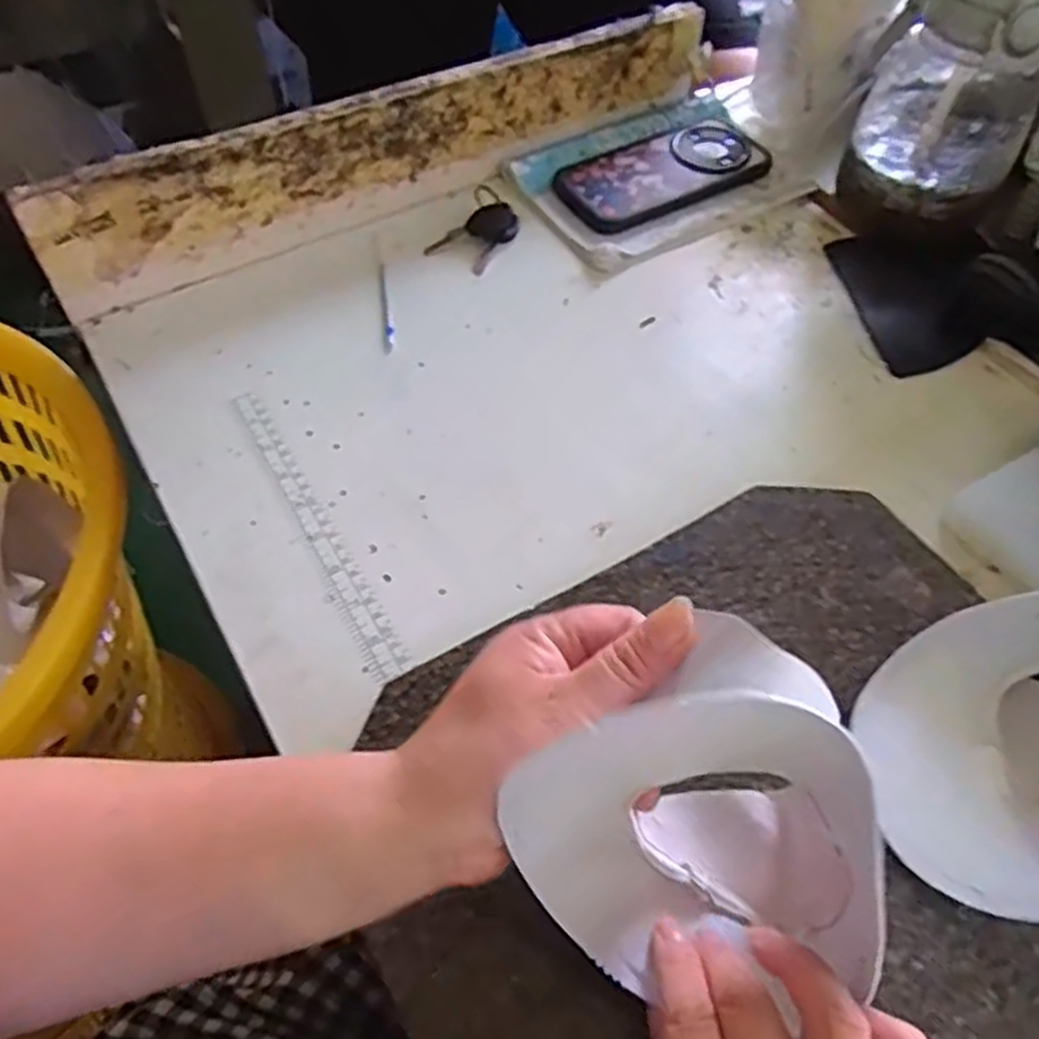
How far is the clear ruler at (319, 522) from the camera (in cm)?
47.4
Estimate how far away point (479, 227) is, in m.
0.602
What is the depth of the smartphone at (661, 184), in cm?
65.7
